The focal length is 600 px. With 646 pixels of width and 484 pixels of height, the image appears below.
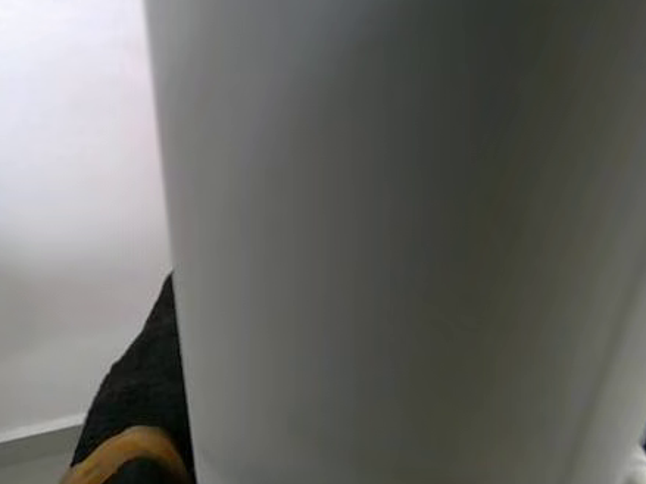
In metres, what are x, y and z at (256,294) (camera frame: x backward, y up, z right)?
(-0.058, -0.005, -0.007)

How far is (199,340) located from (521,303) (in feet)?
0.115

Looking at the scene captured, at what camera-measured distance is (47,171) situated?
2.647 ft

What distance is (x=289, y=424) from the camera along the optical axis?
62 mm

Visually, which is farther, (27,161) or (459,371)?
(27,161)

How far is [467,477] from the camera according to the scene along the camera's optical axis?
6.3cm

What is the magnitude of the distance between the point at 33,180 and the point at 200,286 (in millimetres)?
845

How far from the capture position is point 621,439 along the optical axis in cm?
6.9

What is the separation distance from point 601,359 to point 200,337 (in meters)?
0.042

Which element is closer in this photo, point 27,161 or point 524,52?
point 524,52

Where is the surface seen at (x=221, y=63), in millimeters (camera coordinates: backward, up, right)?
(-52, 16, -9)

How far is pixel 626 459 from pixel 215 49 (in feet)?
0.215

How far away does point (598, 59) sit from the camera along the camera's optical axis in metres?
0.047

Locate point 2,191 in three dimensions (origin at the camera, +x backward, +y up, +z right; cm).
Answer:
(-79.5, 7.0, -44.8)

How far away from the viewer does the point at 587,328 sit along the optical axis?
0.059 m

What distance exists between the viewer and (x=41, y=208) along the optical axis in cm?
83.8

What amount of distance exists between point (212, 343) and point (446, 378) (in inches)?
0.99

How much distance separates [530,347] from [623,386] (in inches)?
0.62

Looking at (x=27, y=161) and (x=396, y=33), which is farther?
(x=27, y=161)

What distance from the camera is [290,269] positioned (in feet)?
0.183

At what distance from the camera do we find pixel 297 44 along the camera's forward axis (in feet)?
0.159
